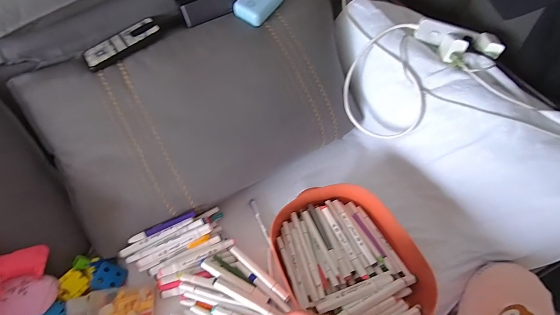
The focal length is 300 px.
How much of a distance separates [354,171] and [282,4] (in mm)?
420

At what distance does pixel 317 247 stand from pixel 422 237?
9.22 inches

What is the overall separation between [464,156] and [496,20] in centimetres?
30.3

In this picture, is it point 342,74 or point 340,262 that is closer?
point 340,262

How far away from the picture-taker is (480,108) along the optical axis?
567mm

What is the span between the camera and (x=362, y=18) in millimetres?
733

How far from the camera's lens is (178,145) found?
60.5 centimetres

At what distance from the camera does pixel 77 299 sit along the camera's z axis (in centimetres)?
53.4

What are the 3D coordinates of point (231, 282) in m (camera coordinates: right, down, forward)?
(-0.090, 0.230, 0.554)

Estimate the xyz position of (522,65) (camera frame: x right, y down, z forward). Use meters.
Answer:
(0.523, -0.200, 0.650)

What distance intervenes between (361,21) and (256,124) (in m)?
0.364

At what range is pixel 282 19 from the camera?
2.245 feet

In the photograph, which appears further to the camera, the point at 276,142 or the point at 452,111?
the point at 276,142

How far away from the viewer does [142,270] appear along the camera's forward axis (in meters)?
0.567

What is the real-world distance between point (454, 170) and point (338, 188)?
0.226m

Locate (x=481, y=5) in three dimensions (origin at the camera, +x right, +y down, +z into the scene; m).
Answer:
(0.431, -0.324, 0.644)

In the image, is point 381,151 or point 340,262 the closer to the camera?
point 340,262

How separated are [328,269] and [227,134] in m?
0.338

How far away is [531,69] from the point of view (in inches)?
24.98

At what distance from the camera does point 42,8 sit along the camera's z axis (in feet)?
1.728

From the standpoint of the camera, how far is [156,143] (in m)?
0.579
